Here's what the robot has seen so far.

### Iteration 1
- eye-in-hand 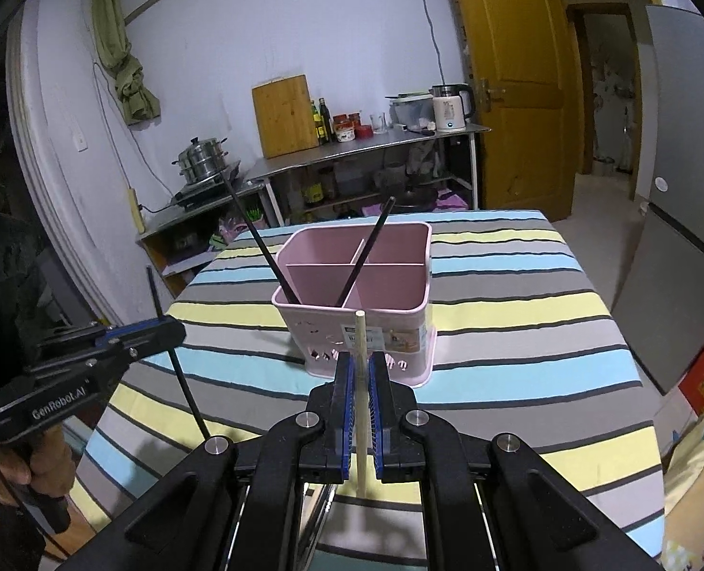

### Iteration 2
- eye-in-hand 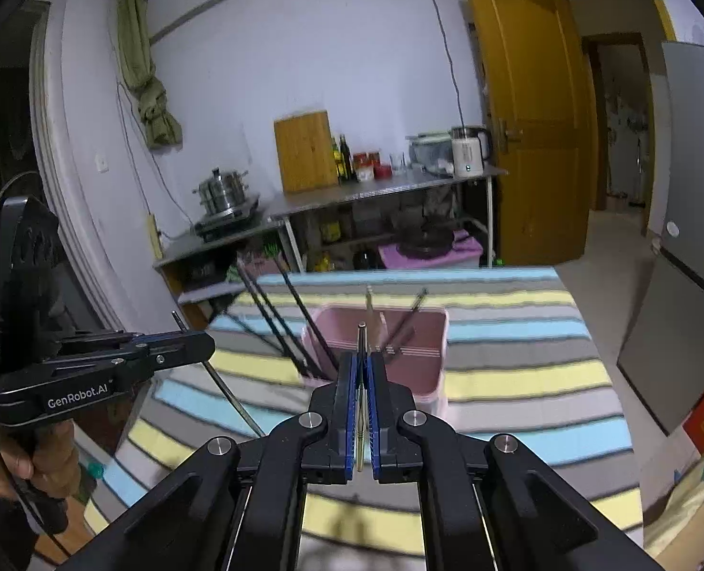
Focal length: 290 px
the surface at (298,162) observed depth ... 152.6 centimeters
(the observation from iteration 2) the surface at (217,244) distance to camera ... 124.9 centimeters
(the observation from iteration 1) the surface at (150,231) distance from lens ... 119.4 centimeters
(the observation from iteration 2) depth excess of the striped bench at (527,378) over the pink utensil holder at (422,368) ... 5.3 centimeters
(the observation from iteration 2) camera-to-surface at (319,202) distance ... 128.2 centimeters
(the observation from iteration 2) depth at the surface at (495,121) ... 121.0 centimeters
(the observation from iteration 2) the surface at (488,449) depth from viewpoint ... 6.1 centimeters
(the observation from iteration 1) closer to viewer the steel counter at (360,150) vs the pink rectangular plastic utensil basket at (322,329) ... The pink rectangular plastic utensil basket
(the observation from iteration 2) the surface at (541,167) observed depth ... 133.0 centimeters
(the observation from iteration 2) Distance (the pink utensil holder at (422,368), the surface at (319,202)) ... 112.7 centimeters
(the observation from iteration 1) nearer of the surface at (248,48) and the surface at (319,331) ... The surface at (319,331)
